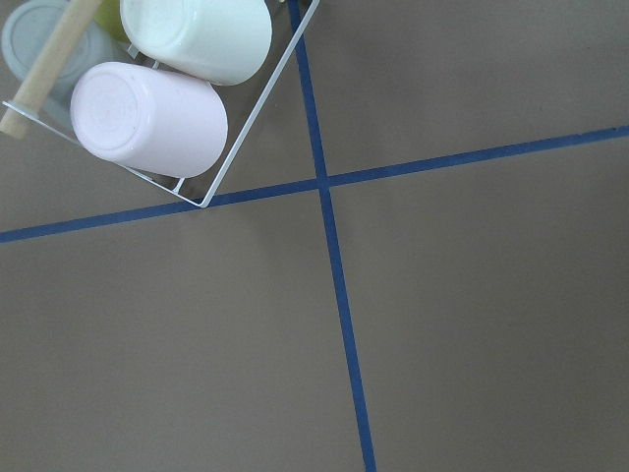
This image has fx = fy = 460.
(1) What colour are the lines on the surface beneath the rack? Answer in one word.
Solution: Blue
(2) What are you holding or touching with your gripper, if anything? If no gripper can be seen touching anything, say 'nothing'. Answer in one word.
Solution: Nothing
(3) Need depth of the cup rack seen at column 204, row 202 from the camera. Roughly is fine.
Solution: 417 mm.
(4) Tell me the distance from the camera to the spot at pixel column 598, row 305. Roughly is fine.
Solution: 403 mm.
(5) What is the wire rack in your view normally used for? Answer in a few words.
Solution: Holding or drying dishes
